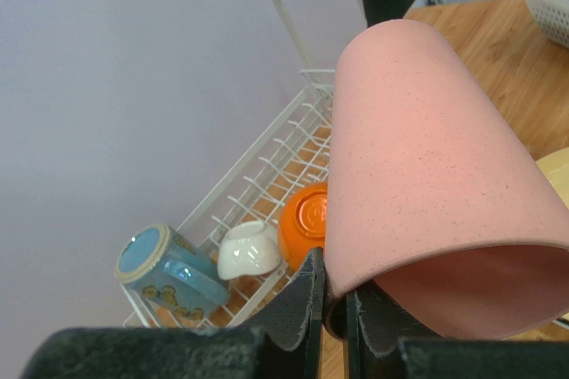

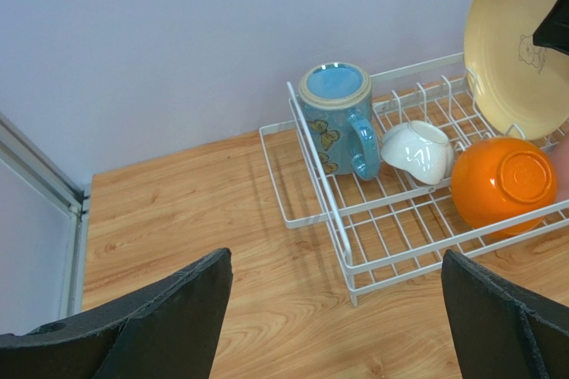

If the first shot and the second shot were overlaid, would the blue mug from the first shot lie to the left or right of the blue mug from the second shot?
left
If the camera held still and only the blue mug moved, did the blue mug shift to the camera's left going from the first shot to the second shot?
no
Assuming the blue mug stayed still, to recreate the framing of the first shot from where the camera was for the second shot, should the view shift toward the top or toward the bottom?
toward the top
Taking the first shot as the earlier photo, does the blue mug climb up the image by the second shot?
yes
